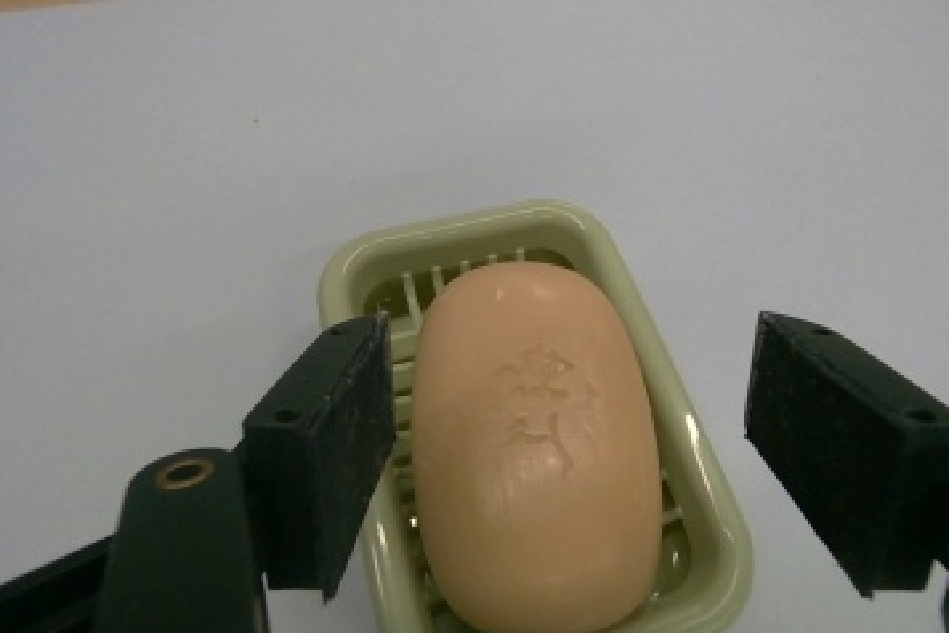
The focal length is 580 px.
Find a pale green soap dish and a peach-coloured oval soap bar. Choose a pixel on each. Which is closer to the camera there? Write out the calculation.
Pale green soap dish: pixel (386, 272), depth ≈ 16.6 cm
Peach-coloured oval soap bar: pixel (535, 458), depth ≈ 12.2 cm
Depths: 12.2 < 16.6
Closer to the camera: peach-coloured oval soap bar
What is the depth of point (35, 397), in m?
0.166
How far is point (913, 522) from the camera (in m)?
0.068
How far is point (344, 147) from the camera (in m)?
0.220
